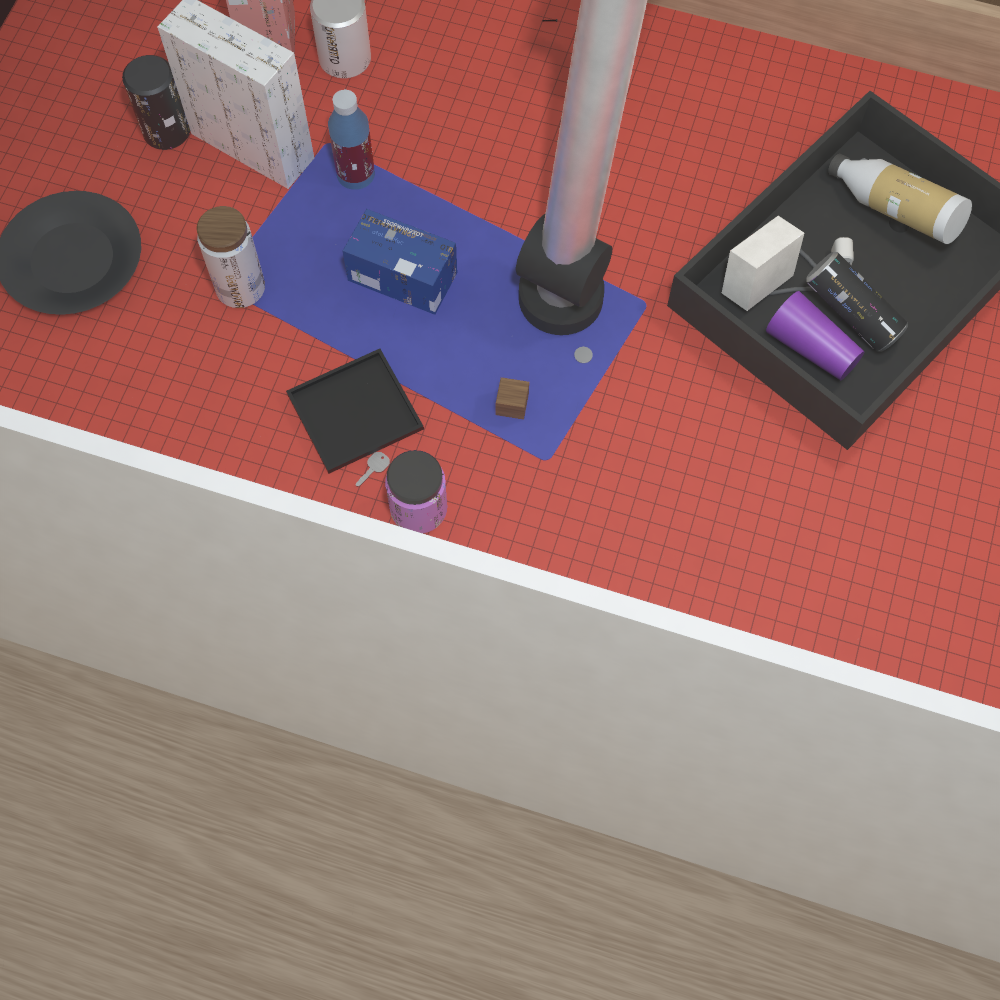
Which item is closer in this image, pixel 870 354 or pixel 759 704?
pixel 759 704

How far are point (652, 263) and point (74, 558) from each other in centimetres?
83.0

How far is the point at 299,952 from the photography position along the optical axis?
2150 mm

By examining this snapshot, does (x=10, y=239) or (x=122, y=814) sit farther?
(x=122, y=814)

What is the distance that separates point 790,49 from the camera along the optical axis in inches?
78.29

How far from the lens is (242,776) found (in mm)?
2254

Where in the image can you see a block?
(512, 398)

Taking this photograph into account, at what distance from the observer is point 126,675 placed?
7.504 ft

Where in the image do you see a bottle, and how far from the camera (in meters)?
(351,142), 1.797 meters

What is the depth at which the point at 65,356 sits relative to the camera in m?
1.79

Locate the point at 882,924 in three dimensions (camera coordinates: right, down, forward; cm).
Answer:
(59.5, 66.0, 217.0)

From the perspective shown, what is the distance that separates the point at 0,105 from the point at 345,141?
527 millimetres

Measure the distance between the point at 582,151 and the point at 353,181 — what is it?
448mm

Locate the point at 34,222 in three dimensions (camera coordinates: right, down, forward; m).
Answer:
(-0.620, -0.369, 1.857)

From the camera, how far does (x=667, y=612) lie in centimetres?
124.7

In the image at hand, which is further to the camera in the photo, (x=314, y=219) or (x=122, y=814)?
(x=122, y=814)

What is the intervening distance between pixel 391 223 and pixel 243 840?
3.373ft

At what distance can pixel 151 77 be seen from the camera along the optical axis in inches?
71.38

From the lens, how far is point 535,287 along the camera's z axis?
1793 millimetres
